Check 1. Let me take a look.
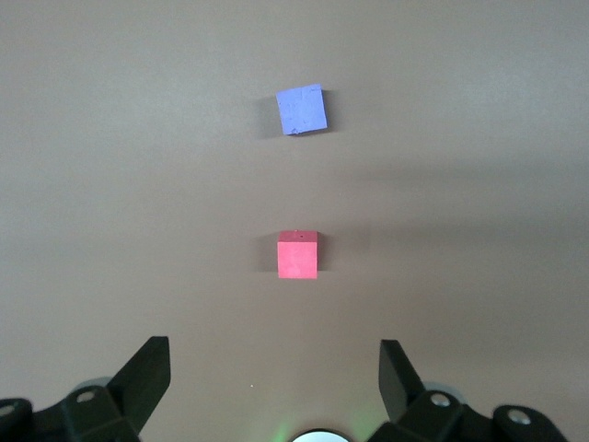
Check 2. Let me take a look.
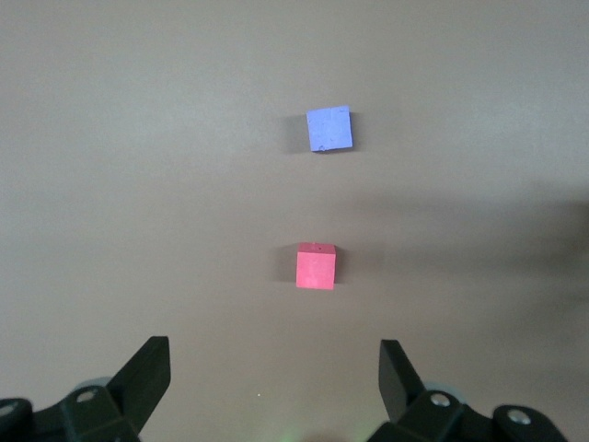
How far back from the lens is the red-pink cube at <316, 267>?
56.4 cm

